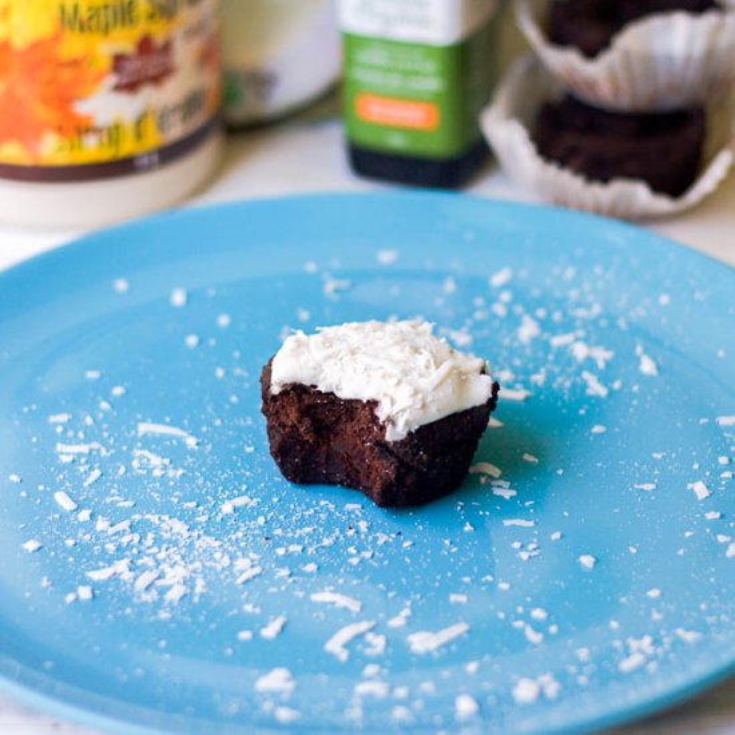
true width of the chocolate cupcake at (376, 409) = 5.5cm
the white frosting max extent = 5.3cm
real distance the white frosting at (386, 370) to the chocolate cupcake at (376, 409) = 1.0cm
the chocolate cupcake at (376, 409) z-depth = 50.4cm
